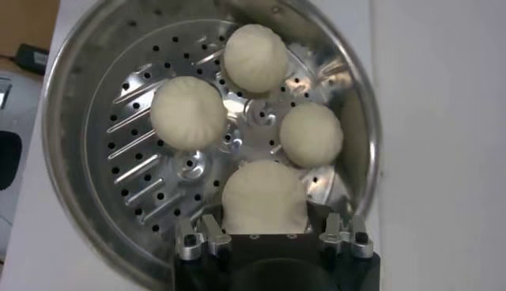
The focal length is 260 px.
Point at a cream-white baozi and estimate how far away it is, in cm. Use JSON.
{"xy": [188, 111], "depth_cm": 23.8}
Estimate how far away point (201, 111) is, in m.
0.242
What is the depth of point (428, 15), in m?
0.479
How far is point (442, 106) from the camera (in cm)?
43.3
